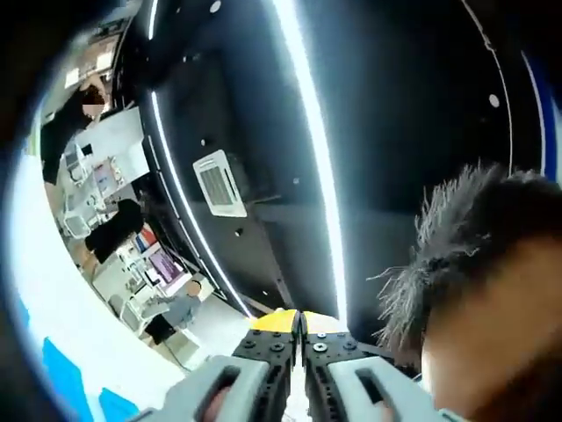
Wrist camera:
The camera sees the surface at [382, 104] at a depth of 1.04 m.
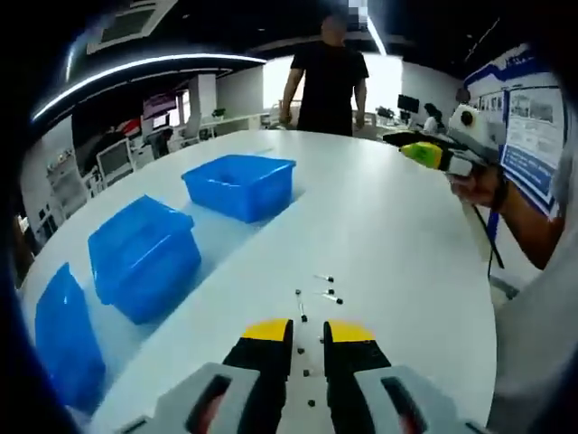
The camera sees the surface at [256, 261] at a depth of 0.19 m.
